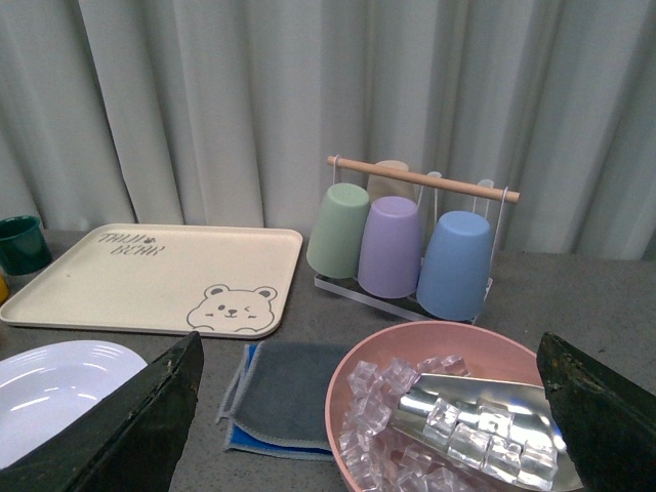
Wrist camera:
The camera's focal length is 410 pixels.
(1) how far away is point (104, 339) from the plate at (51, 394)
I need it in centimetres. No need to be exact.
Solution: 9 centimetres
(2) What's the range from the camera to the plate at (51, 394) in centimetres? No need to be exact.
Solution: 42 centimetres
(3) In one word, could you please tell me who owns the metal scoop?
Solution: Unknown
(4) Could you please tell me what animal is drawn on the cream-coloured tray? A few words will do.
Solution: A bear's face
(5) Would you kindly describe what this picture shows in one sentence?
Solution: A dark tabletop in front of a grey curtain holds a cream tray, a white plate, a folded dark cloth, a rack of pastel cups, and a pink bowl with clear ice-like cubes and a metal scoop, with dark gripper fingers at the sides.
